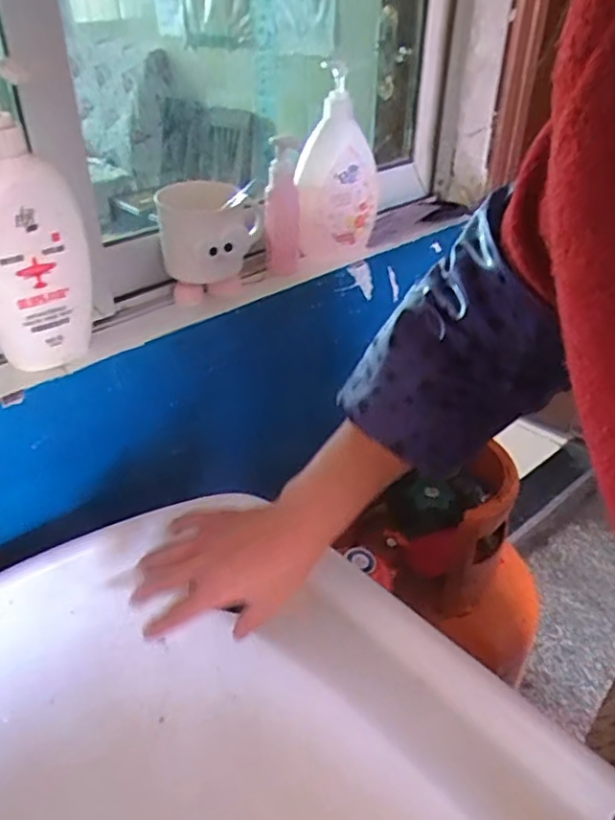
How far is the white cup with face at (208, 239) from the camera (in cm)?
64.3
